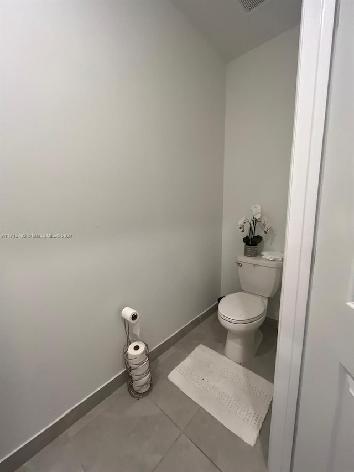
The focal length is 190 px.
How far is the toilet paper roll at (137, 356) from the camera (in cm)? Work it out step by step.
Edges: (136, 341), (136, 367)
Real size ~ 16.7 cm
Apparent size = 367 - 341 = 26 px
Depth = focal length * real size / apparent size = 190 * 16.7 / 26 = 122.0 cm
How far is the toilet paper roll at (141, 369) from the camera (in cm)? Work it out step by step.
Edges: (130, 374), (149, 364)
Real size ~ 13.3 cm
Apparent size = sqrt((149 - 130)**2 + (374 - 364)**2) = 21 px
Depth = focal length * real size / apparent size = 190 * 13.3 / 21 = 120.3 cm
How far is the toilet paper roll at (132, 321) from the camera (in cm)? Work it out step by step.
Edges: (123, 308), (139, 336)
Real size ~ 20.5 cm
Apparent size = sqrt((139 - 123)**2 + (336 - 308)**2) = 32 px
Depth = focal length * real size / apparent size = 190 * 20.5 / 32 = 121.7 cm
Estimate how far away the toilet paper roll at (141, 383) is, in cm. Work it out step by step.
Edges: (132, 388), (151, 377)
Real size ~ 13.7 cm
Apparent size = sqrt((151 - 132)**2 + (388 - 377)**2) = 22 px
Depth = focal length * real size / apparent size = 190 * 13.7 / 22 = 118.3 cm
